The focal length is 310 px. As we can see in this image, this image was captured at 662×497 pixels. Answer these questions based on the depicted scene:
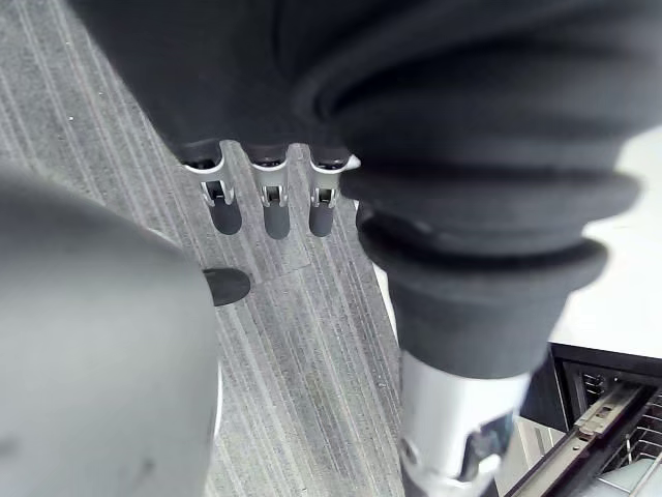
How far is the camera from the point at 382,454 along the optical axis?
2.385ft

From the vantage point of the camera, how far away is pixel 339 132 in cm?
6.4

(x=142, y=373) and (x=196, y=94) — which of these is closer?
(x=196, y=94)

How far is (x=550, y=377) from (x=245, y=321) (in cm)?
50.4

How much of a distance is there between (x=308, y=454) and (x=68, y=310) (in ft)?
2.17

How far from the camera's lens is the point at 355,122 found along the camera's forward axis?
58 millimetres

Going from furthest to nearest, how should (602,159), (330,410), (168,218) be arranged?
(330,410) → (168,218) → (602,159)

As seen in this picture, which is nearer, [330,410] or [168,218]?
[168,218]

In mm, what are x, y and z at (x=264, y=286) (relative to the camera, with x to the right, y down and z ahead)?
(-146, 55, 600)

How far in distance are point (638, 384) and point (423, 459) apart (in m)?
0.46

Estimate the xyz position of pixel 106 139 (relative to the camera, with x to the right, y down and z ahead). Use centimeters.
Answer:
(-36.0, -18.1, 48.1)

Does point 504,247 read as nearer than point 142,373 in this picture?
Yes

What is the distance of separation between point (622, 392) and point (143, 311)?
503mm

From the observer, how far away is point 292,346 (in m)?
0.63

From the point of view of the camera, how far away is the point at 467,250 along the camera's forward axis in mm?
52

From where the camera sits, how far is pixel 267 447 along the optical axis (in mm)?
602

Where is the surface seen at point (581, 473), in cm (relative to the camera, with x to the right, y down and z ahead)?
(24.2, 21.7, 31.3)

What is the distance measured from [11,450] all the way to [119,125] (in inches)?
21.65

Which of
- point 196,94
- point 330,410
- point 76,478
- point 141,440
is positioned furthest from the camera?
point 330,410

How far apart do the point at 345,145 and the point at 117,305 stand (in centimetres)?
11.1

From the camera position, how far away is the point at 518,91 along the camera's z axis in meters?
0.04

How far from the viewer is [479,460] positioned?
0.218ft

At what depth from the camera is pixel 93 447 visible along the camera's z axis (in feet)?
0.32
